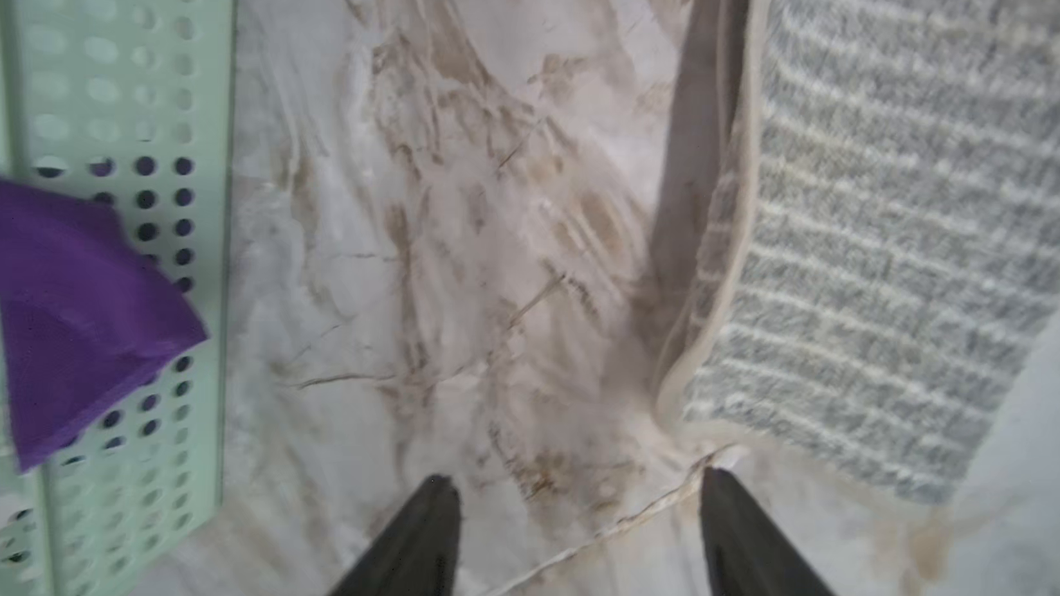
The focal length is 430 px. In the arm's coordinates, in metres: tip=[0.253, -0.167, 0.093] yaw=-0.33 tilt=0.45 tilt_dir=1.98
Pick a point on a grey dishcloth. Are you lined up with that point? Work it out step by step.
Grey dishcloth: at (976, 28)
Where the gripper would land: (647, 349)
Gap right in the image ≈ 0.096 m
Gap up in the image ≈ 0.104 m
Image right, in the arm's axes = (cos(yaw), sin(yaw)) = (cos(-0.33), sin(-0.33)) = (0.946, -0.324)
Image up, in the arm's axes = (-sin(yaw), cos(yaw)) = (0.324, 0.946)
Move = gap right × image right + gap up × image up = 0.096 × (0.946, -0.324) + 0.104 × (0.324, 0.946) = (0.125, 0.067) m
Goal = tip + move = (0.253, -0.167) + (0.125, 0.067) = (0.378, -0.100) m
Length of the move = √(0.125² + 0.067²) = 0.142 m
Lined up (within 0.02 m)? 0.142 ≥ 0.02, so no
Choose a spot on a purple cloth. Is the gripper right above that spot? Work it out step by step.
Purple cloth: at (97, 320)
Where the gripper would land: (647, 349)
Gap right in the image ≈ -0.198 m
Gap up in the image ≈ 0.014 m
Image right, in the arm's axes = (cos(yaw), sin(yaw)) = (cos(-0.33), sin(-0.33)) = (0.946, -0.324)
Image up, in the arm's axes = (-sin(yaw), cos(yaw)) = (0.324, 0.946)
Move = gap right × image right + gap up × image up = -0.198 × (0.946, -0.324) + 0.014 × (0.324, 0.946) = (-0.183, 0.077) m
Goal = tip + move = (0.253, -0.167) + (-0.183, 0.077) = (0.070, -0.090) m
Length of the move = √((-0.183)² + 0.077²) = 0.199 m
Lined up (within 0.02 m)? 0.199 ≥ 0.02, so no
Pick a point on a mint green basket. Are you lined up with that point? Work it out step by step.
Mint green basket: at (101, 12)
Where the gripper would land: (647, 349)
Gap right in the image ≈ -0.195 m
Gap up in the image ≈ 0.121 m
Image right, in the arm's axes = (cos(yaw), sin(yaw)) = (cos(-0.33), sin(-0.33)) = (0.946, -0.324)
Image up, in the arm's axes = (-sin(yaw), cos(yaw)) = (0.324, 0.946)
Move = gap right × image right + gap up × image up = -0.195 × (0.946, -0.324) + 0.121 × (0.324, 0.946) = (-0.145, 0.178) m
Goal = tip + move = (0.253, -0.167) + (-0.145, 0.178) = (0.108, 0.011) m
Length of the move = √((-0.145)² + 0.178²) = 0.230 m
Lined up (within 0.02 m)? 0.230 ≥ 0.02, so no
